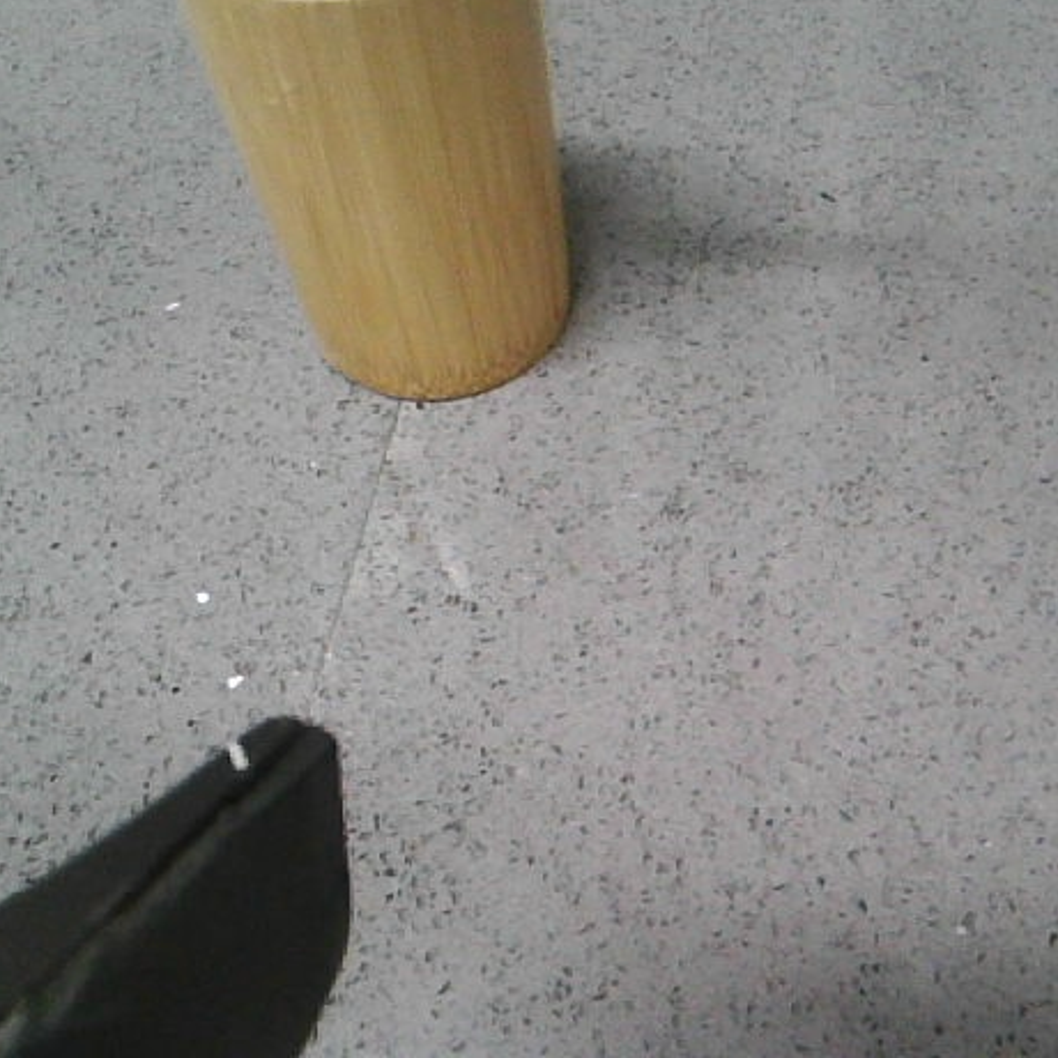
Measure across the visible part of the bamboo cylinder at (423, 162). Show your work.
Actual size ~ 7.6 cm
Edge pixels: (253, 181), (555, 149)
Size in pixels = sqrt((555 - 253)**2 + (181 - 149)**2) = 304 px
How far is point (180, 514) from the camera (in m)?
0.315
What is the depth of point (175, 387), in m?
0.339
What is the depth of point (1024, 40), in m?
0.430
